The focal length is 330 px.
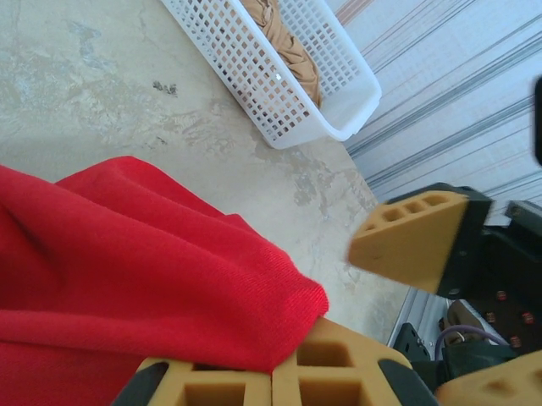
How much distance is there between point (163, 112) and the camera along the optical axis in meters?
0.357

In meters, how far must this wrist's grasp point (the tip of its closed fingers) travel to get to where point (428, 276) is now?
0.125

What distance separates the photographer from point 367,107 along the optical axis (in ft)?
1.552

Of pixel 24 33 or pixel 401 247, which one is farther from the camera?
pixel 24 33

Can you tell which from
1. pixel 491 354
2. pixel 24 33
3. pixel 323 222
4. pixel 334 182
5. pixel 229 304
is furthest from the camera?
pixel 334 182

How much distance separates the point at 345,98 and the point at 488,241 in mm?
426

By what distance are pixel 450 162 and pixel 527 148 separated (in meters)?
0.112

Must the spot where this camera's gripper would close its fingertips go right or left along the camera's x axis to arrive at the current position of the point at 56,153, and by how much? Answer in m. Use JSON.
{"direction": "left", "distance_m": 0.172}

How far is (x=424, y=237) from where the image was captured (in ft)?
0.553

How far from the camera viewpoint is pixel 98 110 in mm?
306

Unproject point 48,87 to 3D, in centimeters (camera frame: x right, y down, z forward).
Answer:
(-18.9, -9.8, 28.2)

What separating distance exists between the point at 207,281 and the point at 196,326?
10 millimetres

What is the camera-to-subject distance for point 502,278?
6.56 inches

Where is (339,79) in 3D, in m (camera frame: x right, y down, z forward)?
(0.124, -0.209, 0.569)

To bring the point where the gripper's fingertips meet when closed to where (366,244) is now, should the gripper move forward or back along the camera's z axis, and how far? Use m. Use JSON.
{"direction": "forward", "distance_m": 0.070}

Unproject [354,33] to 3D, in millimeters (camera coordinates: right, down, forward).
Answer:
(160, -308, 603)

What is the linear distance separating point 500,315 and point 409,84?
1.689 feet

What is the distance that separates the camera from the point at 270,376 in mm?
59

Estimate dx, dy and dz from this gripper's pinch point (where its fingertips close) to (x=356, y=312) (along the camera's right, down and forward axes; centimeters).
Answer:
(12.0, 11.7, 35.1)

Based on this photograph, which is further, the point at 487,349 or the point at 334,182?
the point at 334,182

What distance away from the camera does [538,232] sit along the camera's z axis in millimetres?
155

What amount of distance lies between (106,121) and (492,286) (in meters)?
0.323

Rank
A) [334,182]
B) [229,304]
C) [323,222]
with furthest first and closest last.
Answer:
[334,182], [323,222], [229,304]

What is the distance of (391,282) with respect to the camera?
536 millimetres

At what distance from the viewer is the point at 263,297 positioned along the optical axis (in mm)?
71

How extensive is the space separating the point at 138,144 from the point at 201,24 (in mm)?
182
